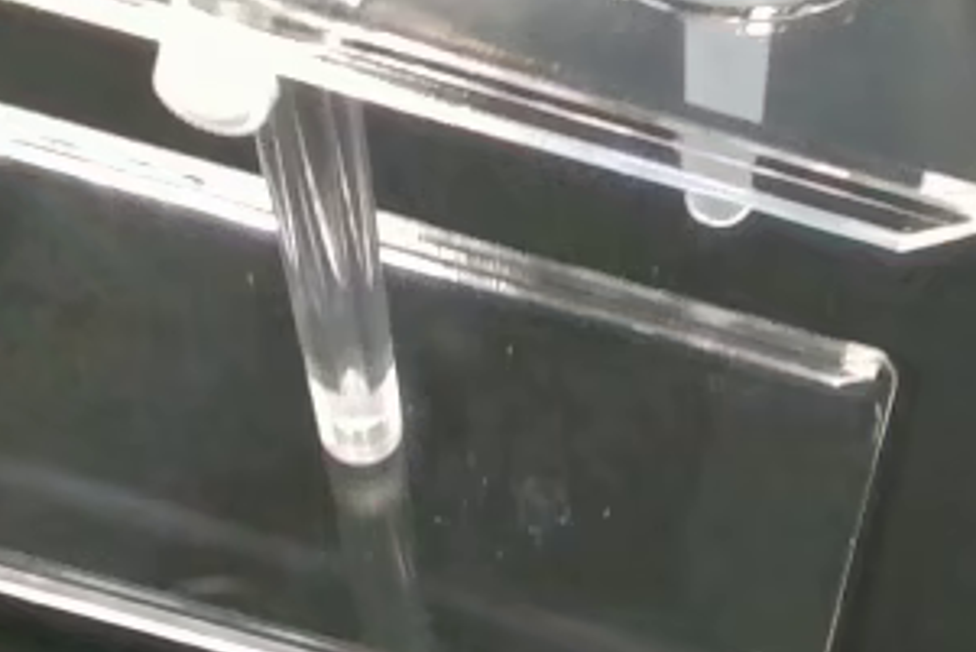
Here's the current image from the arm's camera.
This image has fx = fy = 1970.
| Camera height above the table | 36.3 cm. |
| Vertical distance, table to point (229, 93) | 15.3 cm. |
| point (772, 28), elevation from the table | 18.6 cm. |
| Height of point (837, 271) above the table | 0.0 cm. |
